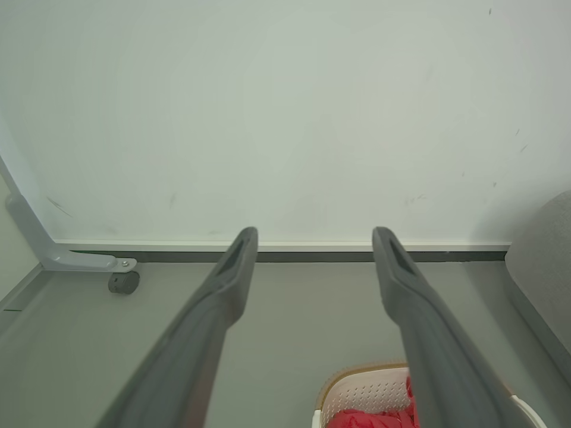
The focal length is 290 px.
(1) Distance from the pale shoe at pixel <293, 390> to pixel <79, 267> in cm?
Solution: no pale shoe in view
